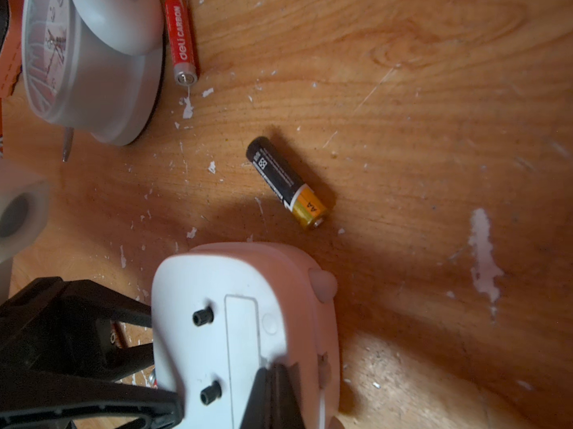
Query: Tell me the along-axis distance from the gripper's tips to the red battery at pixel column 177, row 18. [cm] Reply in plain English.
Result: Projected onto the approach axis, the distance from the fingertips to the red battery at pixel column 177, row 18 comes to 13.5 centimeters.
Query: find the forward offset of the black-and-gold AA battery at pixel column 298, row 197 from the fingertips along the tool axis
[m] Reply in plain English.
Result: The axial distance from the jaws to the black-and-gold AA battery at pixel column 298, row 197 is 0.047 meters.
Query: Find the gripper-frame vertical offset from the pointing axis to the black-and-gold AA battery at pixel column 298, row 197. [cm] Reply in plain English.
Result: The up/down move of the end effector in its own frame that lines it up with the black-and-gold AA battery at pixel column 298, row 197 is 4.7 centimeters up.
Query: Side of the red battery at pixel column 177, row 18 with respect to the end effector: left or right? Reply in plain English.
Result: The red battery at pixel column 177, row 18 lies to the gripper's left.
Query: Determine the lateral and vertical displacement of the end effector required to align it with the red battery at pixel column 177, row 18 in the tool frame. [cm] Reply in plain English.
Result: In the gripper's own frame, pointing the fingers straight at the red battery at pixel column 177, row 18 calls for a shift of 5.9 centimeters left and 12.1 centimeters up.
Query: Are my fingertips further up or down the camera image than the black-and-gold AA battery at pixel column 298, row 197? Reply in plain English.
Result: In the camera image, the fingertips appear further down.
